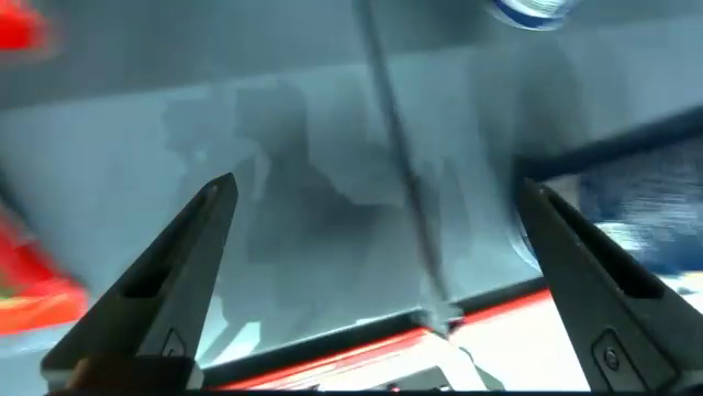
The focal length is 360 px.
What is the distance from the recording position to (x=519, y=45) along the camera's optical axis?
0.715 feet

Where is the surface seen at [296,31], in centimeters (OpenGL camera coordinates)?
(-3.0, 9.6, -19.7)

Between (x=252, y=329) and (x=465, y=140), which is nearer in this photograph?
(x=252, y=329)

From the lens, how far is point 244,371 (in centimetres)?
16.2

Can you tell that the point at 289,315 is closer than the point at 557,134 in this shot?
Yes

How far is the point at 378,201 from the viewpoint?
187 millimetres

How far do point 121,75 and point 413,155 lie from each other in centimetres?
15.3

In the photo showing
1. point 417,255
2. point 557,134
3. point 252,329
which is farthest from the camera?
point 557,134

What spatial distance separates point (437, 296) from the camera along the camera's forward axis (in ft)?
0.60

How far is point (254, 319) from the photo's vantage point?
0.17 meters

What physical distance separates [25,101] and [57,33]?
38 mm

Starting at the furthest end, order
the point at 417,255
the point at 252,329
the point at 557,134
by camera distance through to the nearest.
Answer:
the point at 557,134, the point at 417,255, the point at 252,329

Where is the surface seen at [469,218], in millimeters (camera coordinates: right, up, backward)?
(64, -7, -193)

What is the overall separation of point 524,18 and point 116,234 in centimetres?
24.8

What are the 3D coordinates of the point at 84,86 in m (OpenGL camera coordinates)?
(-0.129, 0.058, -0.173)

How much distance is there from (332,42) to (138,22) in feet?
0.33

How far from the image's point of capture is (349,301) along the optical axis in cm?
17.5

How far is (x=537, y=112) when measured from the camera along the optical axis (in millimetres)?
211

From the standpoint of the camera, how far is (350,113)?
193mm

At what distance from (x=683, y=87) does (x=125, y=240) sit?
1.111 ft

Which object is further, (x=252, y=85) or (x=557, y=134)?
(x=557, y=134)

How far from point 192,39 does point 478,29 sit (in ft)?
0.54

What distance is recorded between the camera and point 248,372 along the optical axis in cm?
16.3
